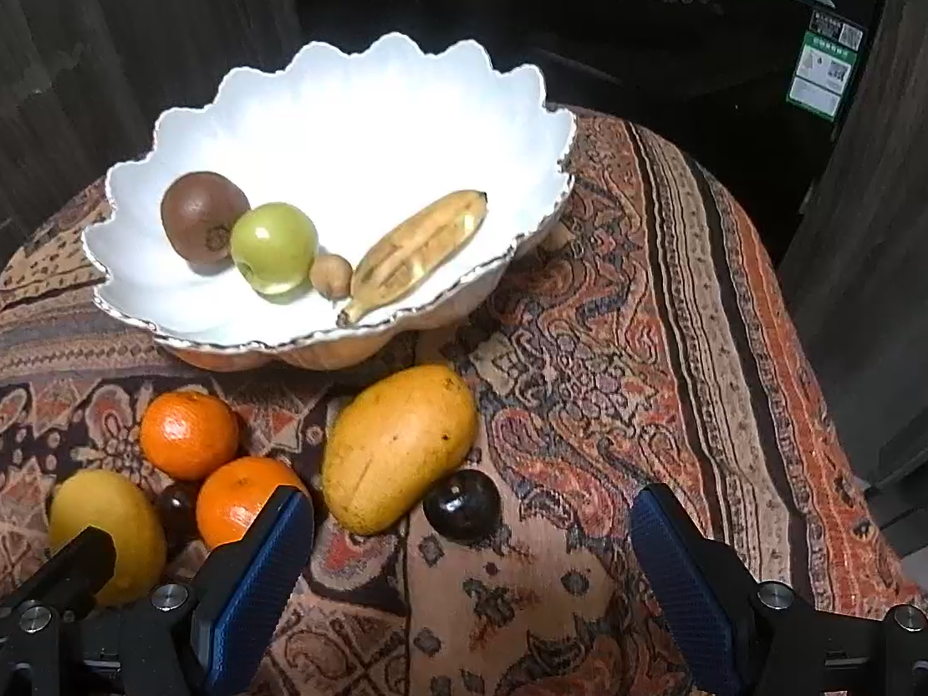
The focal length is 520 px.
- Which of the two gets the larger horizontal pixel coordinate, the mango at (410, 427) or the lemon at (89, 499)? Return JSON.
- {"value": "the mango"}
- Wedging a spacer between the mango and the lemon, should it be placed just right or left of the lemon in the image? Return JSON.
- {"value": "right"}
